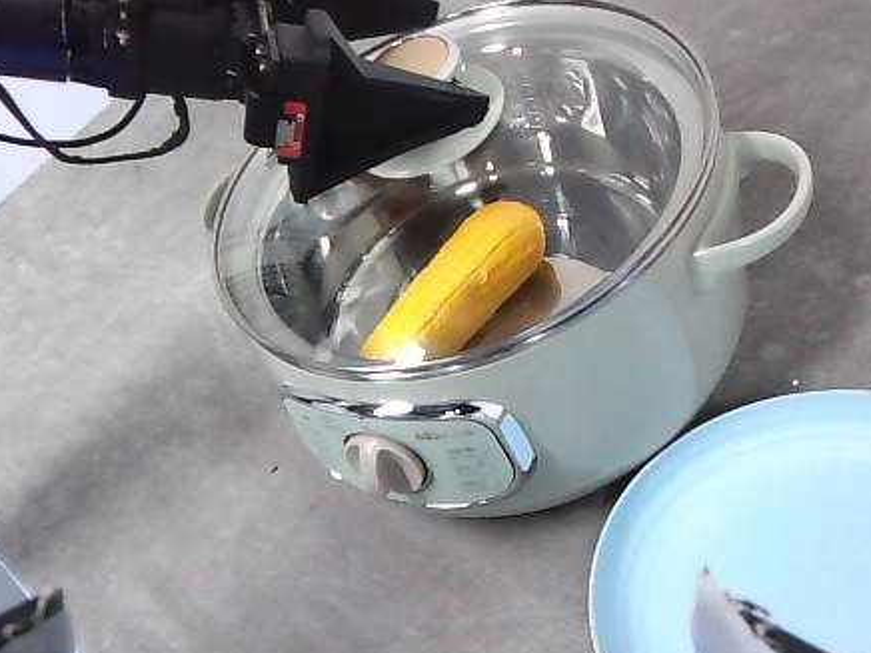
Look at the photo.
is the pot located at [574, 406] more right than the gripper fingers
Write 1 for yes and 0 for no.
1
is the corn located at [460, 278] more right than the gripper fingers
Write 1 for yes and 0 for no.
1
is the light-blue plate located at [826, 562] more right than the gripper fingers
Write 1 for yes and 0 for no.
1
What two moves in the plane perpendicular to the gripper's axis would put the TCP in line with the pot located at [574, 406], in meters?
0.079 m to the right, then 0.052 m down.
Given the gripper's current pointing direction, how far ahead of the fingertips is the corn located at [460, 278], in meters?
0.336 m.
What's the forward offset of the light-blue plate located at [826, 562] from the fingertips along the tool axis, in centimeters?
23.0 cm.
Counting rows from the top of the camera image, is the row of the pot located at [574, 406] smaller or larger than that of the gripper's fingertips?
Smaller.
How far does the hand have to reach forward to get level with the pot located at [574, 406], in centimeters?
24.6 cm.
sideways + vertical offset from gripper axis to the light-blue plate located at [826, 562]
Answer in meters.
0.189 m to the right, then 0.118 m down.
